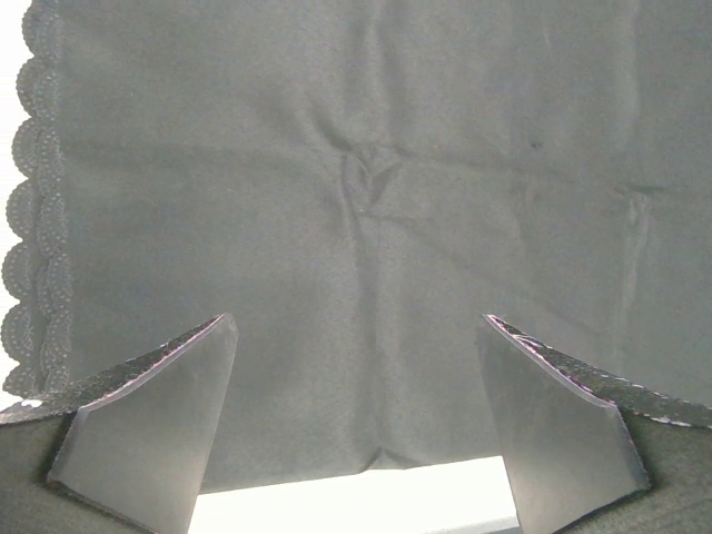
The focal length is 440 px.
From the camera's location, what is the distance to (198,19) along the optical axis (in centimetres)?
29.2

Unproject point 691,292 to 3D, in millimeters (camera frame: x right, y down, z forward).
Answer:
(330, 18, 428)

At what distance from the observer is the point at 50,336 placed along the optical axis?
0.266m

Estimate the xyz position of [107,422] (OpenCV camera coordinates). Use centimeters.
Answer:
(-4.3, 2.5, 7.4)

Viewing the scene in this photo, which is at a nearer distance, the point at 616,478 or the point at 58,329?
the point at 616,478

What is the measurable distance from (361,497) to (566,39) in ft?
1.384

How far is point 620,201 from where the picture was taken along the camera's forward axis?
0.401m

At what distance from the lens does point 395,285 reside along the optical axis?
33.5 cm

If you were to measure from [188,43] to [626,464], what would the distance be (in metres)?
0.329

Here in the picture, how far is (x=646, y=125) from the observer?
1.346 ft

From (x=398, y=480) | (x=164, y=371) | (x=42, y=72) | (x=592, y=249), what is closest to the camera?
(x=164, y=371)

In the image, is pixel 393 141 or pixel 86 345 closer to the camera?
pixel 86 345

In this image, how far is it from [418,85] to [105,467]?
335 millimetres

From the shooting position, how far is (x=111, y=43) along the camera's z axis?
277 mm

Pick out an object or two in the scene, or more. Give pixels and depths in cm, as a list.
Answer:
- mat (357, 166): 32.5 cm

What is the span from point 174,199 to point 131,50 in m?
0.099

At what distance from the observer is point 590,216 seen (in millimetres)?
390

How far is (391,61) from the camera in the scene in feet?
1.093
